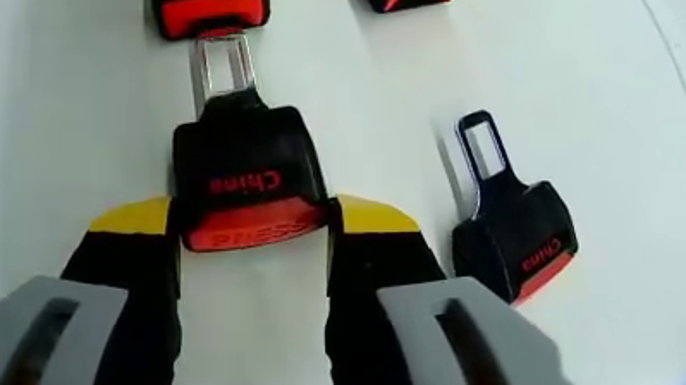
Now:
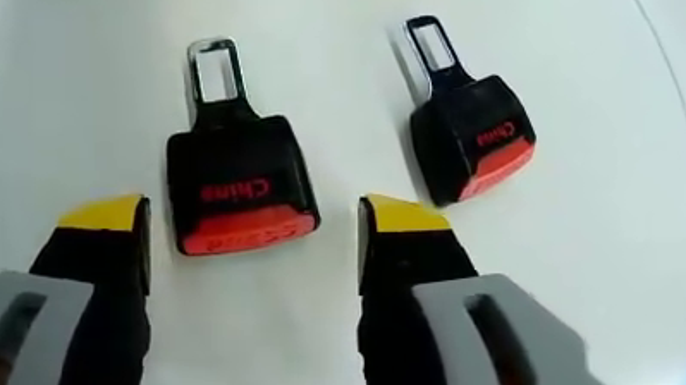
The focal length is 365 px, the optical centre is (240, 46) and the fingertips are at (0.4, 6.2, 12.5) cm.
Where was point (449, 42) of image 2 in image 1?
[500, 140]
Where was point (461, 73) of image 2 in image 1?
[511, 178]
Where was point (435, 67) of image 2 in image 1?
[486, 175]
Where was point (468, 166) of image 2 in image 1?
[509, 293]
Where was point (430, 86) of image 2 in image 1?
[479, 198]
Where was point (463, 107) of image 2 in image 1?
[510, 223]
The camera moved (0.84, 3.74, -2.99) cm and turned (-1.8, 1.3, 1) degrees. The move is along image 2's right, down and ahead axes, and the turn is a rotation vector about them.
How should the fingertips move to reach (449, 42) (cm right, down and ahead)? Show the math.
Match in image 1: (500, 140)
Lens distortion: too large to triangulate
Estimated depth ≈ 16.7 cm
Right of the camera ≈ 10.8 cm
Down from the camera ≈ -0.2 cm
From the fingertips = (right, down, depth) − fingertips = (10.8, -0.2, 16.7) − (0.4, 6.2, 12.5) = (10.4, -6.4, 4.2) cm
Between the fingers? no
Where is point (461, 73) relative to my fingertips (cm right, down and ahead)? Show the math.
Match in image 1: (511, 178)
Lens distortion: too large to triangulate
Estimated depth ≈ 15.0 cm
Right of the camera ≈ 10.5 cm
Down from the camera ≈ 1.3 cm
From the fingertips = (right, down, depth) − fingertips = (10.5, 1.3, 15.0) − (0.4, 6.2, 12.5) = (10.1, -4.9, 2.5) cm
Between the fingers? no
